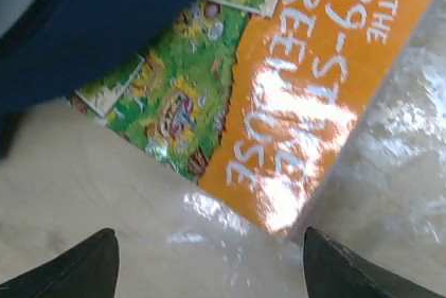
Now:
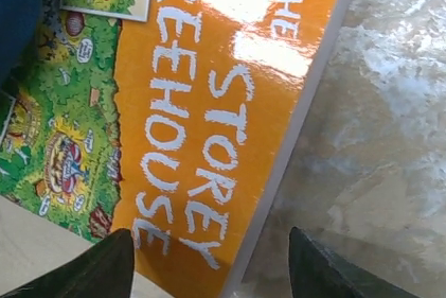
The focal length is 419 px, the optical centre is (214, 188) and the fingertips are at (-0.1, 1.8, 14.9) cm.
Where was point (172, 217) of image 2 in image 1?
[263, 162]
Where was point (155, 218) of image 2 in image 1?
[247, 162]
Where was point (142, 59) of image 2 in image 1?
[262, 43]
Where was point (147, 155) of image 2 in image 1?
[251, 113]
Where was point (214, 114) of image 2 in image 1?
[312, 88]
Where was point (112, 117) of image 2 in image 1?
[227, 82]
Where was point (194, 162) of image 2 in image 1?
[289, 122]
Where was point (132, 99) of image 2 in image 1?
[248, 70]
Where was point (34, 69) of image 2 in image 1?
[167, 39]
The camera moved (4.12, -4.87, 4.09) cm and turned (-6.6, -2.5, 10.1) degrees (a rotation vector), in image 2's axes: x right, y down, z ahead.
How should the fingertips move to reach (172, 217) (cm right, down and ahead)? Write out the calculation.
Same point in image 1: (263, 162)
Lens distortion: small
Without the rotation = (263, 162) rotated by (6.6, 2.5, -10.1) degrees = (273, 103)
Disparity in y = 103 - 217 = -114 px
Pixels from centre = 103 - 188 = -85 px
Depth = (focal length * move down - pixels from centre * move ahead) / disparity = (419 * (-4.87) - (-85) * 4.09) / (-114) = (-2040.53 - (-347.65)) / (-114) = -1692.88 / (-114) = 14.8 cm
Right of the camera = (x - centre x) * depth / focal length = (172 - 214) * 14.8 / 419 = -1.5 cm
Down from the camera = (y - centre y) * depth / focal length = (217 - 188) * 14.8 / 419 = 1.0 cm
Offset = (right, down, depth) - fingertips = (-1.5, 1.0, 14.8) - (-0.1, 1.8, 14.9) = (-1.4, -0.8, -0.1) cm
Between the fingers? yes
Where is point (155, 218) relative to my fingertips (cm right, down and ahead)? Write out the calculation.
Same point in image 1: (247, 162)
Lens distortion: small
Without the rotation = (247, 162) rotated by (6.6, 2.5, -10.1) degrees = (257, 106)
Disparity in y = 106 - 218 = -112 px
Pixels from centre = 106 - 188 = -82 px
Depth = (focal length * move down - pixels from centre * move ahead) / disparity = (419 * (-4.87) - (-82) * 4.09) / (-112) = (-2040.53 - (-335.38)) / (-112) = -1705.15 / (-112) = 15.2 cm
Right of the camera = (x - centre x) * depth / focal length = (155 - 214) * 15.2 / 419 = -2.1 cm
Down from the camera = (y - centre y) * depth / focal length = (218 - 188) * 15.2 / 419 = 1.1 cm
Offset = (right, down, depth) - fingertips = (-2.1, 1.1, 15.2) - (-0.1, 1.8, 14.9) = (-2.0, -0.7, 0.3) cm
Between the fingers? maybe
